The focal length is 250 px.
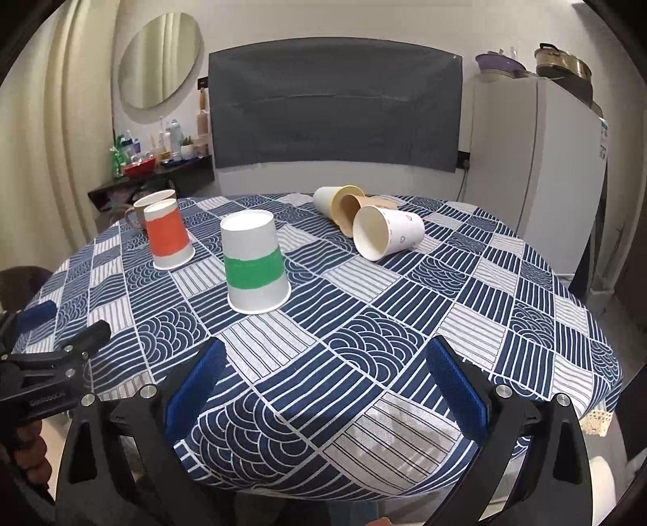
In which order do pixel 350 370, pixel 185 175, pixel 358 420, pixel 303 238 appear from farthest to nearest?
pixel 185 175
pixel 303 238
pixel 350 370
pixel 358 420

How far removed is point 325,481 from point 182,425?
0.111m

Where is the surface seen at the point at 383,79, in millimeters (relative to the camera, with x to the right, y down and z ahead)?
(263, -811, 809)

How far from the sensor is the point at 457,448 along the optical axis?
124 mm

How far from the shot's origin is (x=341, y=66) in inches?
31.22

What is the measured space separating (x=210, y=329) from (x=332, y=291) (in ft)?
0.461

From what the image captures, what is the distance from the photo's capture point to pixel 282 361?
202 mm

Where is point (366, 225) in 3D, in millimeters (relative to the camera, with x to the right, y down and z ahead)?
(62, -62, 343)

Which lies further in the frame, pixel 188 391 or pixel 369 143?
pixel 369 143

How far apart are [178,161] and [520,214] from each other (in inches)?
54.35

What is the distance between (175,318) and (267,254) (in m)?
0.130

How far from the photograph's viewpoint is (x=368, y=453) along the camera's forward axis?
13.1 centimetres

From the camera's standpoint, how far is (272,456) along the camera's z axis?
0.128m

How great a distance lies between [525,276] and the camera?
0.306 meters

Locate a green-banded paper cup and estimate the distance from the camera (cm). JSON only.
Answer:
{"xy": [255, 263], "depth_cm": 22.7}

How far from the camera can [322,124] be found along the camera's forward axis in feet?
3.095

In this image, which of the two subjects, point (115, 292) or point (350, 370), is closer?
point (350, 370)

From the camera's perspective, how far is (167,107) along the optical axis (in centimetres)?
87.6
